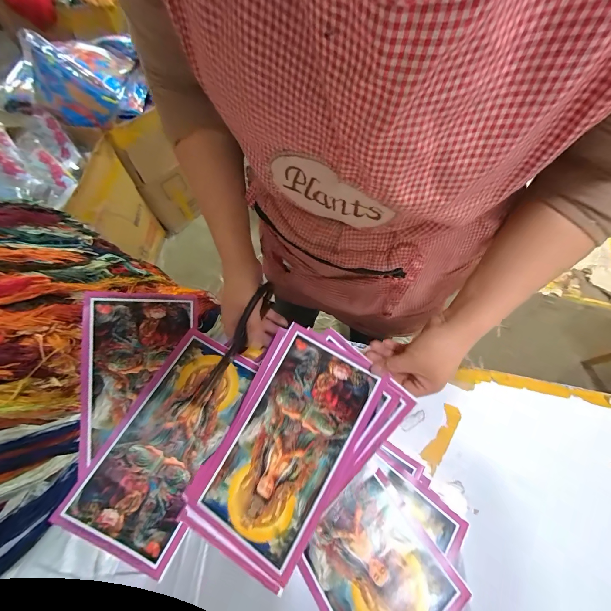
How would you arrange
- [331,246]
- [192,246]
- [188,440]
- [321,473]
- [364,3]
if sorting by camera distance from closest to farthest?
[364,3]
[331,246]
[321,473]
[188,440]
[192,246]

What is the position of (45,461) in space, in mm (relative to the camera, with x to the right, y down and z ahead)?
(-301, 181, 332)

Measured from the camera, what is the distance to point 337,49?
134 mm

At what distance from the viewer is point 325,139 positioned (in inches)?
7.59

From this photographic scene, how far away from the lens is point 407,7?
104 millimetres

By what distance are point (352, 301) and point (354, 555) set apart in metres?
0.320

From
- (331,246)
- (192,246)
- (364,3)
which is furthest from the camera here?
(192,246)

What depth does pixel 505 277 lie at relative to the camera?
296 mm

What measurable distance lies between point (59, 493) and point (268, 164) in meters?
0.442

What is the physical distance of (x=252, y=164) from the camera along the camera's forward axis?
256 millimetres

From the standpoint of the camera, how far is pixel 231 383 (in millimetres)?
427

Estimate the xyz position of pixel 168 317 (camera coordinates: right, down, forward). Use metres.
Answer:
(-0.203, 0.018, 0.424)

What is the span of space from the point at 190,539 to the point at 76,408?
21.6cm

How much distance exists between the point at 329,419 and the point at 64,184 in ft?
3.879

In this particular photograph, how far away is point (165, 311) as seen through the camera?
422 millimetres

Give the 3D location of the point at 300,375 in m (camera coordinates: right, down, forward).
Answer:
(-0.006, 0.094, 0.385)

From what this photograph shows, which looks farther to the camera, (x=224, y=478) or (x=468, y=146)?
(x=224, y=478)

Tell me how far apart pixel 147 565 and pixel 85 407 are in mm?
200

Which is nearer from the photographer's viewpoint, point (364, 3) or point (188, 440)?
point (364, 3)

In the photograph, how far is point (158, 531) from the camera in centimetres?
35.1

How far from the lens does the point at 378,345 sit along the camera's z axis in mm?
372

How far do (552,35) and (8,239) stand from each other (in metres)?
0.530
